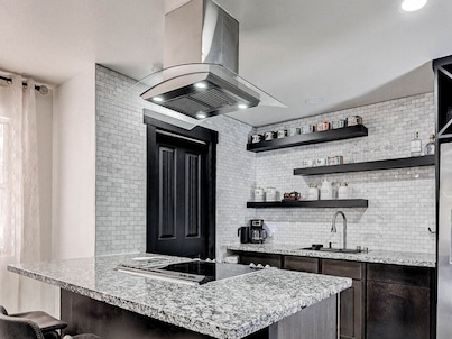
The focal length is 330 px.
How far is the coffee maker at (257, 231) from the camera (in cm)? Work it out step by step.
Opposite edges: (258, 218), (258, 243)
True size ≈ 34.6 cm
Size in pixels = 243 - 218 = 25 px
Distance from the camera = focal length × true size / size in pixels = 330 × 34.6 / 25 = 456.7 cm
